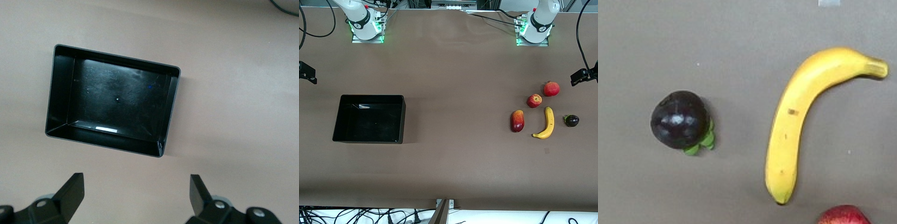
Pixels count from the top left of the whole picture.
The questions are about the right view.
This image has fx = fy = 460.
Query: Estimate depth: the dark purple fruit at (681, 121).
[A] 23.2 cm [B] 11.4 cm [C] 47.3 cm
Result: C
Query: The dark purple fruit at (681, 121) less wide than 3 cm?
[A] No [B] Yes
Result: A
